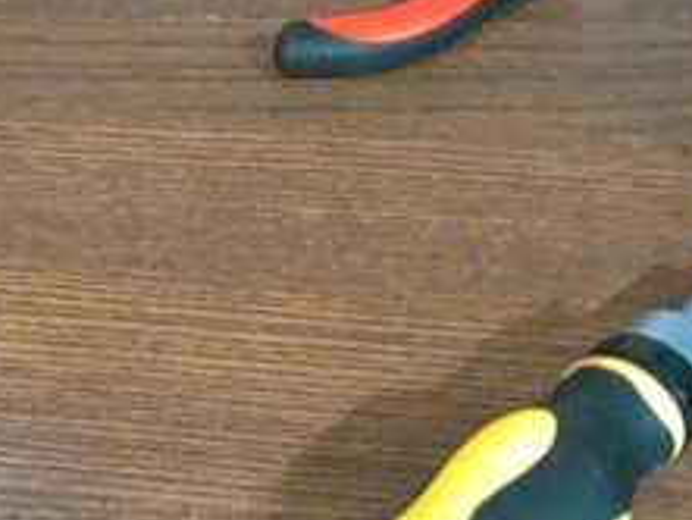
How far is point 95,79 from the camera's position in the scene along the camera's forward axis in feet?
0.829

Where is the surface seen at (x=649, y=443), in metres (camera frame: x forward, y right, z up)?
(0.186, 0.053, -0.033)

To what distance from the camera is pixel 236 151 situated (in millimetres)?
243

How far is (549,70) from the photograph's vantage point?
26.7 centimetres

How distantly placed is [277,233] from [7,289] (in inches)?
2.41

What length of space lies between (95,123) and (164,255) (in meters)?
0.042

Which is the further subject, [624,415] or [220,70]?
[220,70]

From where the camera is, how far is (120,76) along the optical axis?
0.254m

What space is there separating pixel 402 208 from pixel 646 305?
5.6cm

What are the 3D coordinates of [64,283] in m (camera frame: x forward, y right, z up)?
(0.218, -0.062, -0.005)

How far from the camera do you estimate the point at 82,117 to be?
0.246m

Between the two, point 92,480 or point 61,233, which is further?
point 61,233

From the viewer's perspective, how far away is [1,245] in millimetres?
222

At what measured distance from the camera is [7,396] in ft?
0.659

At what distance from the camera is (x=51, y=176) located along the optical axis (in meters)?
0.235

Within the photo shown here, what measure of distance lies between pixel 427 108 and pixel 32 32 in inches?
4.00

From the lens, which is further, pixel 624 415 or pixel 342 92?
pixel 342 92
